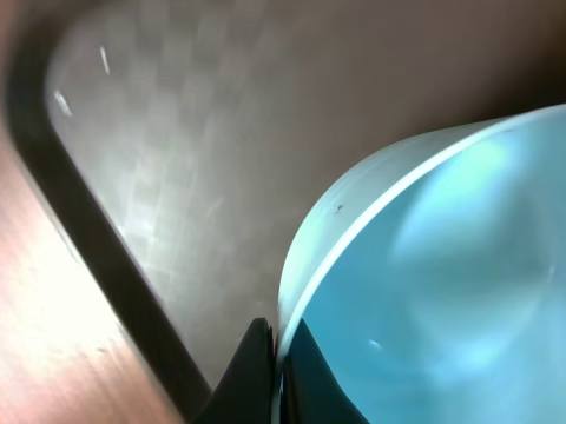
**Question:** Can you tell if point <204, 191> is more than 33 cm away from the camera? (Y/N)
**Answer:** N

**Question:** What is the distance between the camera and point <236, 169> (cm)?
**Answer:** 16.2 cm

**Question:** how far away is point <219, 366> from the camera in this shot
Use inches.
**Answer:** 7.0 in

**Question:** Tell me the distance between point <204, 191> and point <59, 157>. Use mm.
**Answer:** 69 mm

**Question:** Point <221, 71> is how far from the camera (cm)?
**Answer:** 15.6 cm

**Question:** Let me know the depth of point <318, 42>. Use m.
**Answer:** 0.151 m

